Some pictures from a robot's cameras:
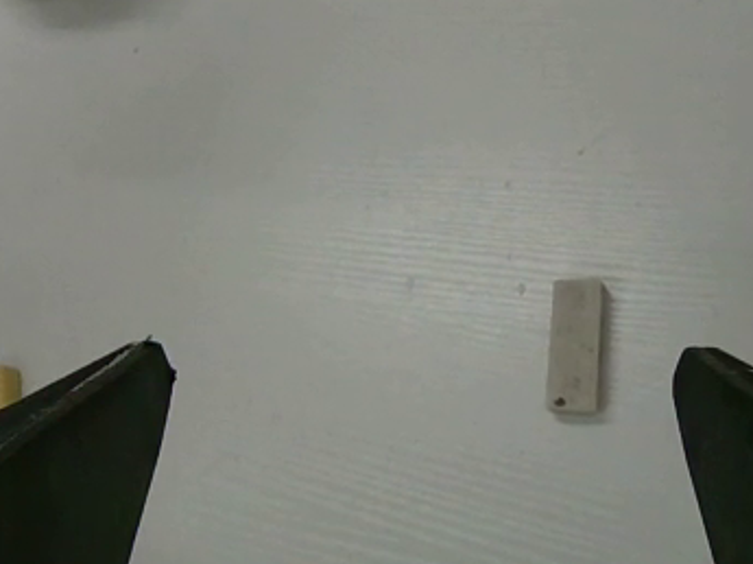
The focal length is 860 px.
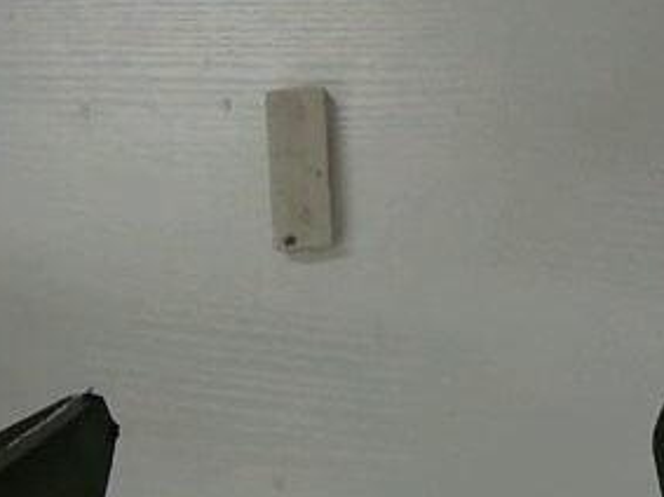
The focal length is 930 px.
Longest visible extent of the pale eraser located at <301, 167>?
0.055 m

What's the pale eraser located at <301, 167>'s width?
0.021 m

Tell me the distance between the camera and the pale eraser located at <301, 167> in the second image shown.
0.309 m

